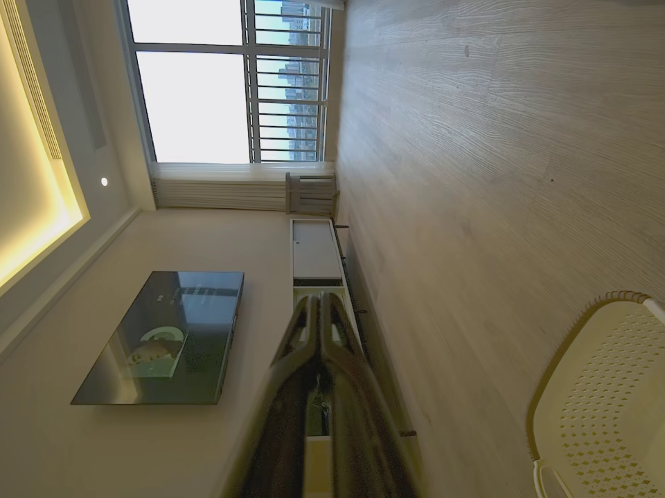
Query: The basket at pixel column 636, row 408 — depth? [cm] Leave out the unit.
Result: 45.3
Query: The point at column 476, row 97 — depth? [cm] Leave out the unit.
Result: 93.3
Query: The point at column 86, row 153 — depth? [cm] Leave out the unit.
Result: 337.7
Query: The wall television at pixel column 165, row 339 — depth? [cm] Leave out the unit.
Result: 206.2
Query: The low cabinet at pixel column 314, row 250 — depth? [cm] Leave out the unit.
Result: 245.0
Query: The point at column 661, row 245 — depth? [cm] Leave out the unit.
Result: 46.7
